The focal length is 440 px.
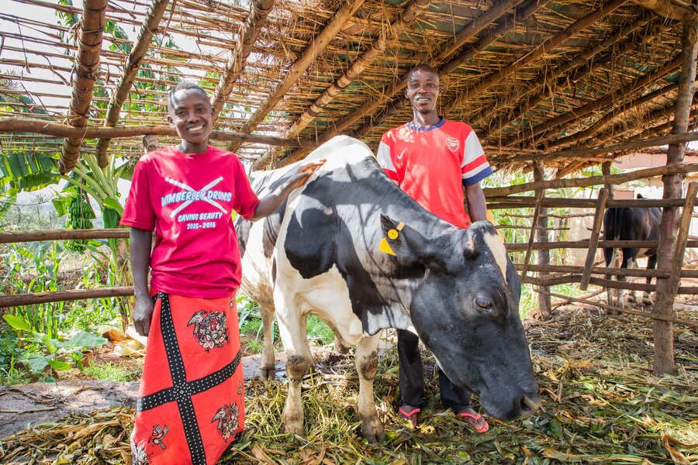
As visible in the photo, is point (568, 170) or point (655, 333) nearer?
point (655, 333)

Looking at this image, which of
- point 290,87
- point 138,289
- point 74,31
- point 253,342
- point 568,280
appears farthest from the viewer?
point 253,342

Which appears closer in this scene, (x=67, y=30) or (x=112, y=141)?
(x=67, y=30)

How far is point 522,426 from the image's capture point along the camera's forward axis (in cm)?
291

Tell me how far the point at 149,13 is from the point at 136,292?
5.44 feet

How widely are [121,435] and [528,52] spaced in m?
4.13

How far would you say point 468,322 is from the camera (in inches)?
77.4

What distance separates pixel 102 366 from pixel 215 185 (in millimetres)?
4182

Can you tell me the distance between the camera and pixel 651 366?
13.3 ft

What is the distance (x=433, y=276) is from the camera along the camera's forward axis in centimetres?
211

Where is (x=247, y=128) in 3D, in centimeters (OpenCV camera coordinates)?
(-106, -109, 455)

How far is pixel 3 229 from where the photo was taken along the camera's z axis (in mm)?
8766

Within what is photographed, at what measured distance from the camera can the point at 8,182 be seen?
23.9 ft

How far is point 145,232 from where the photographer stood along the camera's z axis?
219 cm

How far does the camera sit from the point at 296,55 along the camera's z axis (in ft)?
10.9

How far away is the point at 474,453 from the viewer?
2.64m

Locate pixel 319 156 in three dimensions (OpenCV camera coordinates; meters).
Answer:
(-0.21, -0.54, 3.12)

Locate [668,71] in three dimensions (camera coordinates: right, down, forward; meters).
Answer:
(2.90, -1.46, 3.96)

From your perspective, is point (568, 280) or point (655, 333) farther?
point (568, 280)

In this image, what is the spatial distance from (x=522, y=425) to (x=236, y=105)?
3727mm

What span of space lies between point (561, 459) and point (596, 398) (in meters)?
1.06

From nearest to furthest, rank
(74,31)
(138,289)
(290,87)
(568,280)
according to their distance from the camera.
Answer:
(138,289)
(74,31)
(290,87)
(568,280)

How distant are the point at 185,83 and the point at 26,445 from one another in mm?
2416
